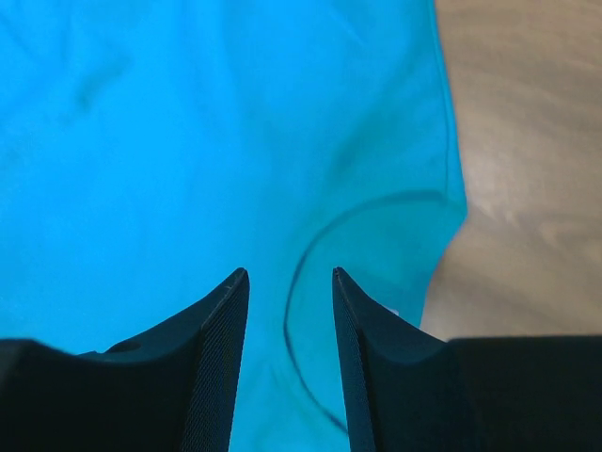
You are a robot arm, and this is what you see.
Compared with the surface at (150, 214), is the surface at (475, 145) farther from the camera? Yes or no?
no
Could you work out the distance between the surface at (45, 37) and the surface at (177, 36) (centimeters)?
10.9 cm
What distance is the surface at (88, 108) from the camera at (centimeters)?
25.7 cm
Please report the distance between the lens and the surface at (177, 36). Measure in centimeters.
22.9 cm
At what distance from the camera does the surface at (23, 73) appear (centimeters)?
26.9 cm
I'd like the distance from the camera to the surface at (182, 146). Measure in centimeters.
23.9 cm
Say the depth of the surface at (45, 37). Measure in centimeters.
25.9 cm
